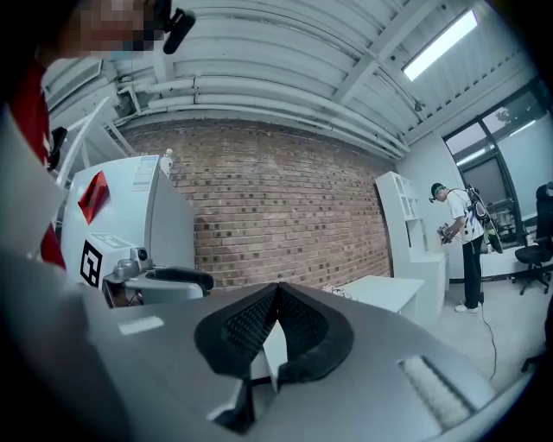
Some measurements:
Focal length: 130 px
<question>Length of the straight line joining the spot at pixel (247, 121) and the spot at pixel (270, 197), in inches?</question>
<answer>I'd say 36.8 in.</answer>
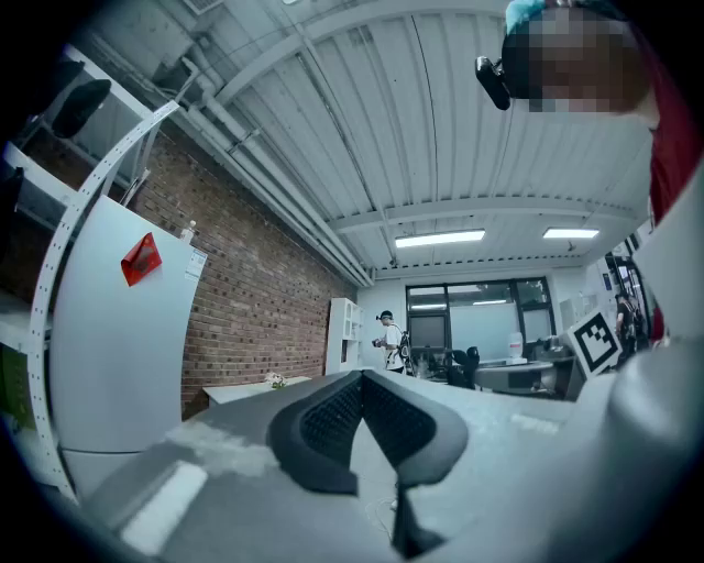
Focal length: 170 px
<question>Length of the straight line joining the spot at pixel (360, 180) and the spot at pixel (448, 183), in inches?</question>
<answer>I'd say 39.1 in.</answer>
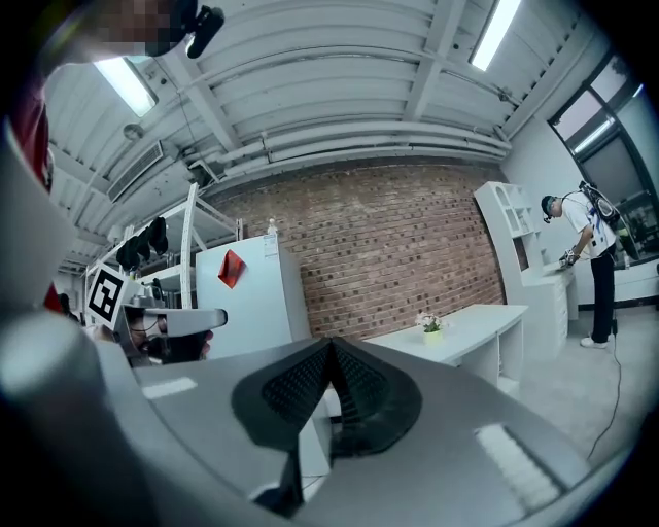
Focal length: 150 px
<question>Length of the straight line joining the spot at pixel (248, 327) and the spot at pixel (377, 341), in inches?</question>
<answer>I'd say 35.6 in.</answer>
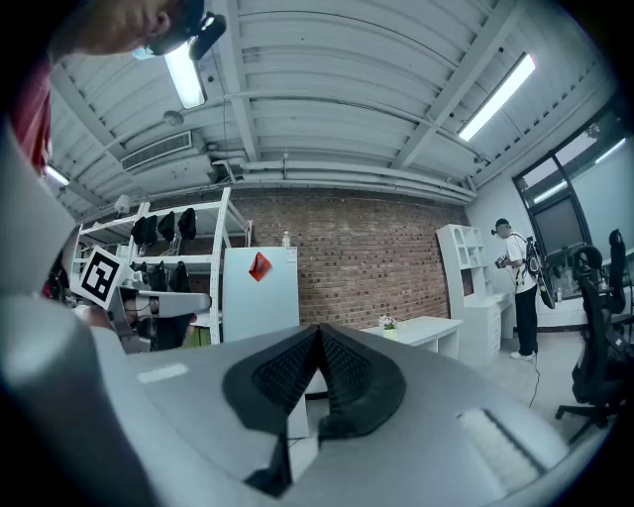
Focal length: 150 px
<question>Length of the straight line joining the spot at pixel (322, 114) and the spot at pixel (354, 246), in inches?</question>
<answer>I'd say 59.3 in.</answer>
